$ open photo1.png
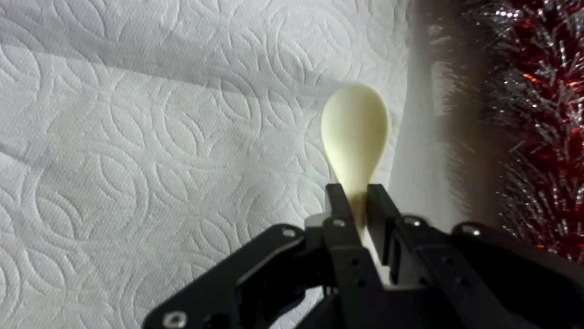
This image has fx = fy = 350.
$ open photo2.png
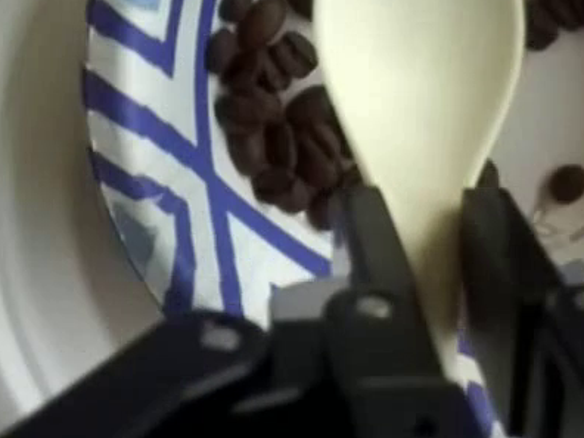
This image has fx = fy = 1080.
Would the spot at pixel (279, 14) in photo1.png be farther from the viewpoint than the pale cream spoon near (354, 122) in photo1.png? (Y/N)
Y
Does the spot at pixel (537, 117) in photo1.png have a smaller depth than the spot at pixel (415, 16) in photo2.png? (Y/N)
N
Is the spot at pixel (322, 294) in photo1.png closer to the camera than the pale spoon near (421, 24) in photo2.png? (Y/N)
N
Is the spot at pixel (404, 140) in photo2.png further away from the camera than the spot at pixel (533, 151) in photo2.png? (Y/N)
N
